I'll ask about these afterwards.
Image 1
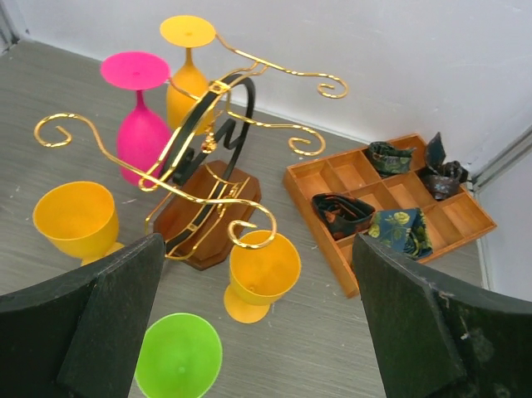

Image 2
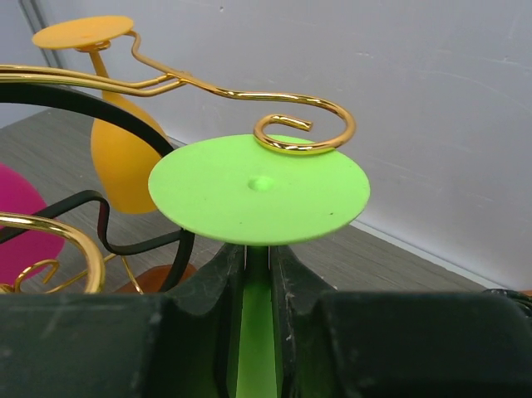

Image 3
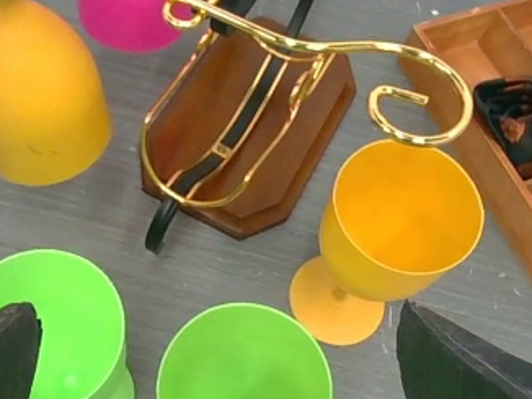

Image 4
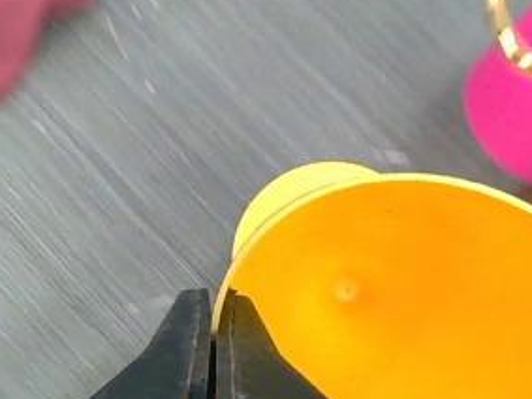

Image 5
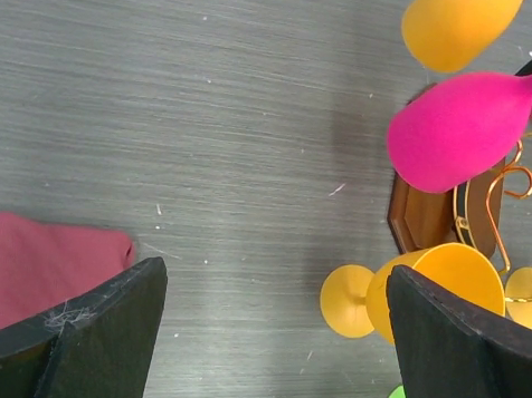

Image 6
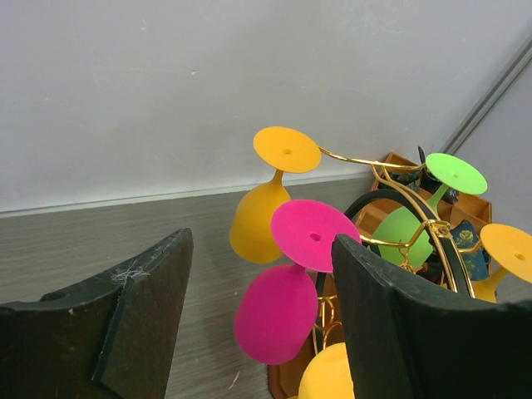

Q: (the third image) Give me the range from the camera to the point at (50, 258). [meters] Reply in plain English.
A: The distance from the camera to the point at (50, 258) comes out to 0.31 m.
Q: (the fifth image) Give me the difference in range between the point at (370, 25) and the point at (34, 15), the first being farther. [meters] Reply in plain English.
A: The point at (370, 25) is farther from the camera than the point at (34, 15) by 0.10 m.
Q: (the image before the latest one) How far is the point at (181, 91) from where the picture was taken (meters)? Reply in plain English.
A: The point at (181, 91) has a depth from the camera of 0.45 m.
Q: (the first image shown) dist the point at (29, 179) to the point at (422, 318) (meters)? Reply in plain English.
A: The segment joining the point at (29, 179) and the point at (422, 318) has a length of 0.67 m.
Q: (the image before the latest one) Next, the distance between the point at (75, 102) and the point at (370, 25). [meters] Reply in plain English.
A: The estimated distance from the point at (370, 25) to the point at (75, 102) is 0.34 m.
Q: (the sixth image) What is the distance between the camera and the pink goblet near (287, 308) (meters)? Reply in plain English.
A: Relative to the camera, the pink goblet near (287, 308) sits at a depth of 0.30 m.
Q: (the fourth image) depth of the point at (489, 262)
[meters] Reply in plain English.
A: The point at (489, 262) is at a depth of 0.15 m.
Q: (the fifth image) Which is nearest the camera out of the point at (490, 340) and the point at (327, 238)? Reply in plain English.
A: From the camera's viewpoint, the closer of the point at (490, 340) and the point at (327, 238) is the point at (490, 340).
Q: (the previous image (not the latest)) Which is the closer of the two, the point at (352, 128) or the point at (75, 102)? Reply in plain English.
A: Comparing the point at (352, 128) with the point at (75, 102), the nearer to the camera is the point at (75, 102).
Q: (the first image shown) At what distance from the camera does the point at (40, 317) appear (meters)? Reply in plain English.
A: The camera is separated from the point at (40, 317) by 0.07 m.
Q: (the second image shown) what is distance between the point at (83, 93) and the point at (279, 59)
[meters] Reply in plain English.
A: Between the point at (83, 93) and the point at (279, 59), the distance is 0.29 m.
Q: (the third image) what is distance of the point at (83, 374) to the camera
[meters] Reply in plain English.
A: The point at (83, 374) lies at roughly 0.38 m from the camera.
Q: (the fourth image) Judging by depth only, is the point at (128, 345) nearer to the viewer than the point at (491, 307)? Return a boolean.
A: False
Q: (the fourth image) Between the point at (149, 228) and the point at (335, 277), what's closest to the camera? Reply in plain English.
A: Of the point at (335, 277) and the point at (149, 228), the one nearer the lens is the point at (335, 277).
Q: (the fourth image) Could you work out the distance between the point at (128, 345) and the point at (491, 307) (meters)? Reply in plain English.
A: Taking depth into account, the point at (128, 345) and the point at (491, 307) are 0.29 m apart.
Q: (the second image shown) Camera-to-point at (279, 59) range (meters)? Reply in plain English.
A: The point at (279, 59) is at a depth of 0.41 m.
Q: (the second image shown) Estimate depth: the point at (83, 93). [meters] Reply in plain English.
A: The point at (83, 93) appears at a camera distance of 0.17 m.
